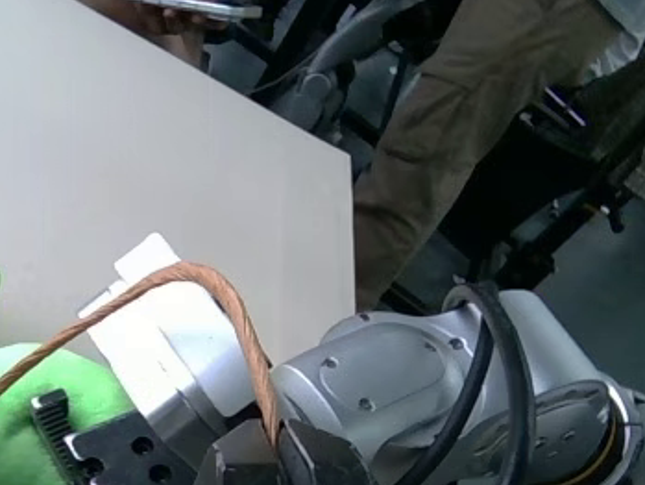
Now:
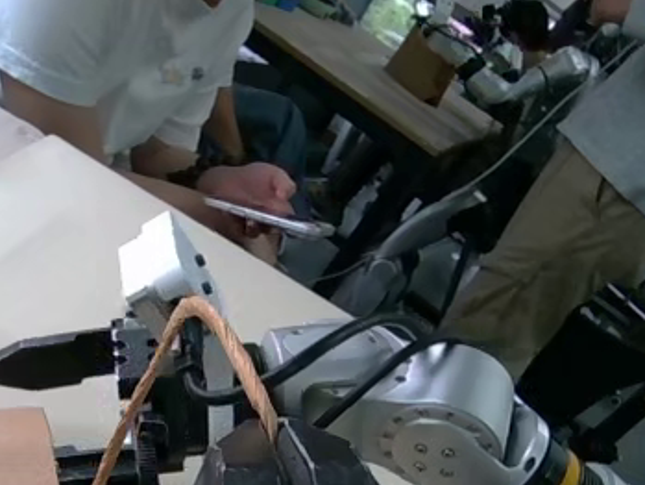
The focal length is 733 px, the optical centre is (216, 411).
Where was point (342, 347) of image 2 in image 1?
moved
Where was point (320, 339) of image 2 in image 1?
moved
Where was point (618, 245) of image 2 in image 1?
[560, 37]
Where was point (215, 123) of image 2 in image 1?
out of view
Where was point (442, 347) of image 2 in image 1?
moved
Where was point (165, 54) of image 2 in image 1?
out of view
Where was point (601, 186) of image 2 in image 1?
out of view
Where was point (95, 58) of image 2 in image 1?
out of view
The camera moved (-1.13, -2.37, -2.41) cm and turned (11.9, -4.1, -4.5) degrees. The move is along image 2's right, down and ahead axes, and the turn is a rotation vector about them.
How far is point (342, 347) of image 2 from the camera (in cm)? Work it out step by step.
Same point in image 1: it moved, so can't triangulate
Depth ≈ 31.3 cm
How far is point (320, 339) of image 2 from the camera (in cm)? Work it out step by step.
Same point in image 1: it moved, so can't triangulate
Depth ≈ 30.8 cm
